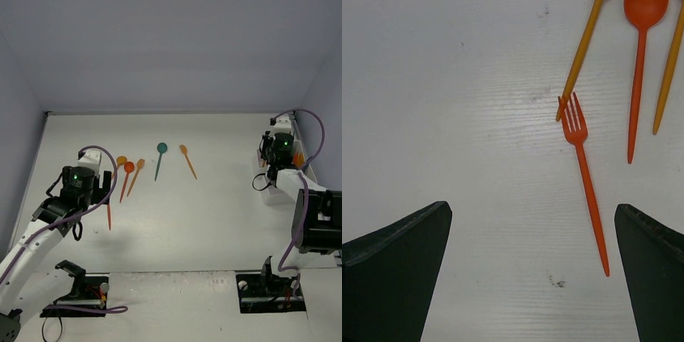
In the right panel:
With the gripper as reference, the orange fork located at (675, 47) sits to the right.
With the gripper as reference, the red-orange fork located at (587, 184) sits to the right.
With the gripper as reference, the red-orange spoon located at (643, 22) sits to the right.
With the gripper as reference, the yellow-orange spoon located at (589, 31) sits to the right.
